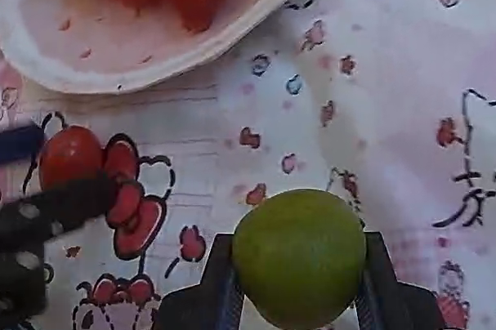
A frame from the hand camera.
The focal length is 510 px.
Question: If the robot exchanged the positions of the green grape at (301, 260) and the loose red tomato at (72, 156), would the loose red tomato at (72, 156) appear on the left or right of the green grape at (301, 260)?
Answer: Right

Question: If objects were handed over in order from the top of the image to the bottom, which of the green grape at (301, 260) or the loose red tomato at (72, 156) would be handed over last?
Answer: The green grape

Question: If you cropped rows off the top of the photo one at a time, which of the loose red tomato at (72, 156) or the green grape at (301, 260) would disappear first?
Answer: The loose red tomato

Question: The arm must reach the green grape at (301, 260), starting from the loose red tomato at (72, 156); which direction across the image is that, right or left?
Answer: Right

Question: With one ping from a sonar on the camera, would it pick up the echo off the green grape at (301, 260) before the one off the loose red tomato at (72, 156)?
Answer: Yes

